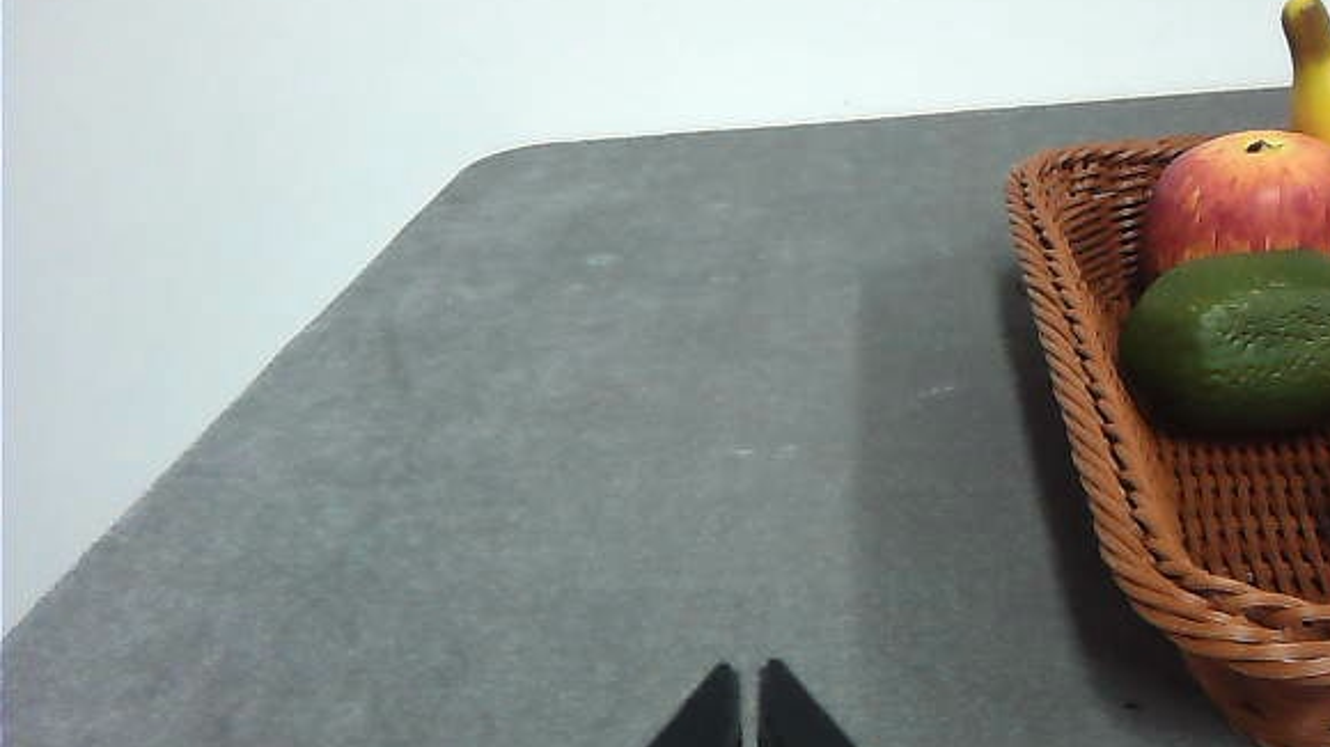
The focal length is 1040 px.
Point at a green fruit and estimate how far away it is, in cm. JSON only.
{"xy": [1266, 340], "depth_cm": 32.8}
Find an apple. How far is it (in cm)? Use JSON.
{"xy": [1255, 189], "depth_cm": 36.8}
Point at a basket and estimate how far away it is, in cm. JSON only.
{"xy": [1221, 532], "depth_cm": 32.0}
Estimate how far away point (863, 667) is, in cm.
30.5
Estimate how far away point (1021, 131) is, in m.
0.713
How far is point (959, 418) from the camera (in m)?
0.416
